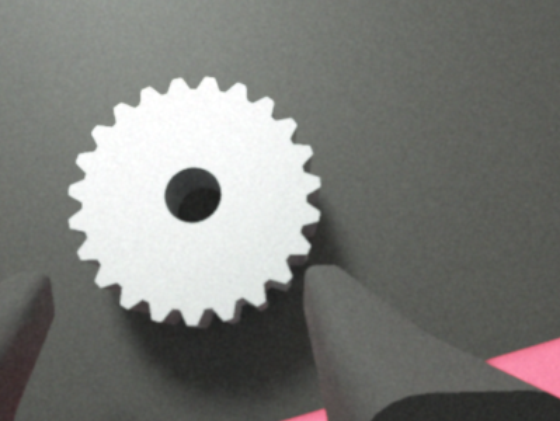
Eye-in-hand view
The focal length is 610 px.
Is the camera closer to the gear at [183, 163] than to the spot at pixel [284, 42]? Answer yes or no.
yes

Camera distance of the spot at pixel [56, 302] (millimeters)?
Estimated at 154 mm.

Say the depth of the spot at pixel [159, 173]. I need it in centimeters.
It's 14.0 cm away.

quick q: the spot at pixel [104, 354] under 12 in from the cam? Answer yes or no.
yes

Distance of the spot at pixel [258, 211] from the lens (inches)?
The camera is 5.4 in from the spot at pixel [258, 211].

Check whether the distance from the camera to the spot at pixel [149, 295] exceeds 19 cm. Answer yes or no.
no

